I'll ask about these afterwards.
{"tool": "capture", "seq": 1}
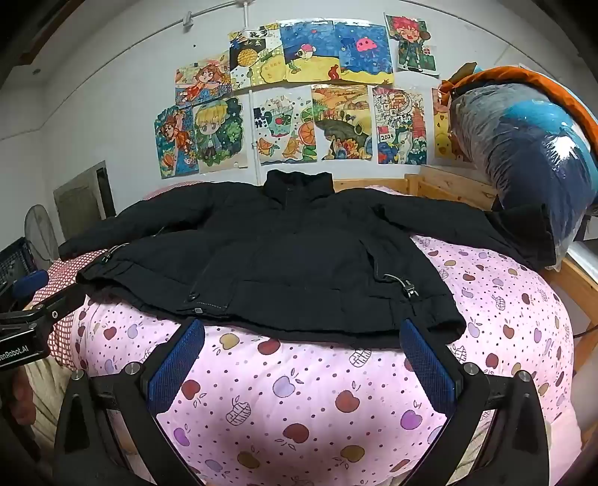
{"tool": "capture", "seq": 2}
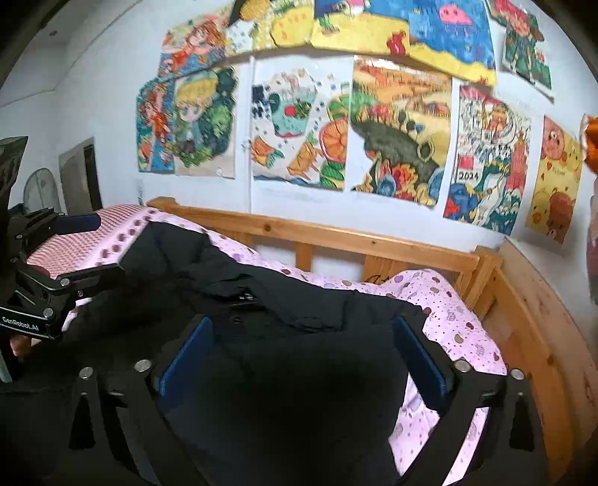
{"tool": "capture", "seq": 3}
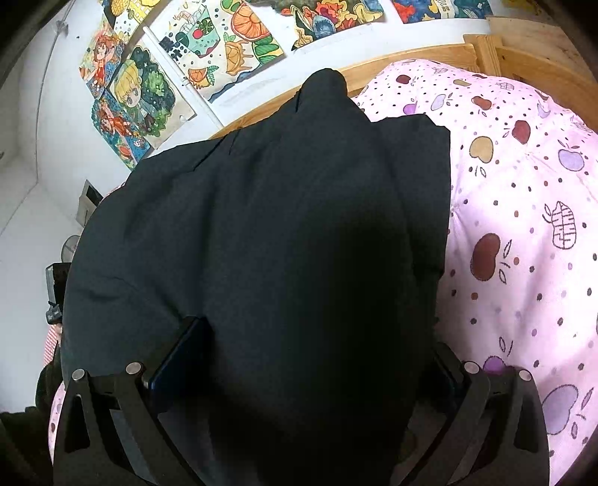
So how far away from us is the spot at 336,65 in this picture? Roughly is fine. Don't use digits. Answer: thirty-eight centimetres
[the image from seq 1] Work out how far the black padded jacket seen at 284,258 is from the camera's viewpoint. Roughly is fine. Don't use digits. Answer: twenty-five centimetres
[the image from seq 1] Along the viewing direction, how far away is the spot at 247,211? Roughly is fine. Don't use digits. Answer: sixty-one centimetres
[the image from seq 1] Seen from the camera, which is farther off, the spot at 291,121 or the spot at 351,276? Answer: the spot at 291,121
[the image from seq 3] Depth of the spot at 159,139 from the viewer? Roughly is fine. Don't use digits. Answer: sixty-two centimetres
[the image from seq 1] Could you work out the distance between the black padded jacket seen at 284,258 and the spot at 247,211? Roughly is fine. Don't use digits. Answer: forty centimetres
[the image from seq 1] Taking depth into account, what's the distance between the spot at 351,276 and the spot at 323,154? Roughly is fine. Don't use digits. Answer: eighty-seven centimetres
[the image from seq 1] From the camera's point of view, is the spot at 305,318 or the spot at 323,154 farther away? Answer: the spot at 323,154
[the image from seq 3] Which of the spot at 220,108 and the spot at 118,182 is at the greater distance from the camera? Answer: the spot at 118,182
